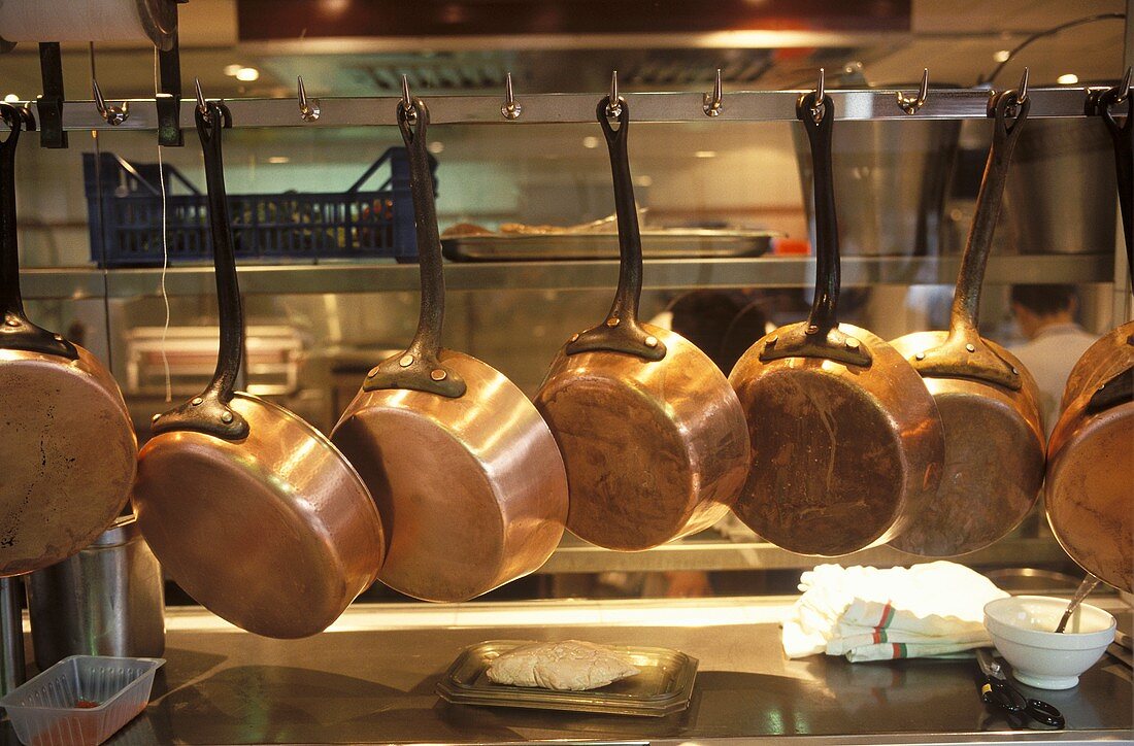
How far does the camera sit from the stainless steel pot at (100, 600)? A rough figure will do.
Approximately 1.5 meters
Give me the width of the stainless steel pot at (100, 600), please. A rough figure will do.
Approximately 0.1 meters
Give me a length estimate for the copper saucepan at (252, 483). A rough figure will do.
Approximately 0.4 meters
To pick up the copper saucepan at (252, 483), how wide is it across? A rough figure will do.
Approximately 0.2 meters
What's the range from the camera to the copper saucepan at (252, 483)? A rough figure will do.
Approximately 1.3 meters
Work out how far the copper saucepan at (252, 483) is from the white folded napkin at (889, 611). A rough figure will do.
Approximately 0.6 meters
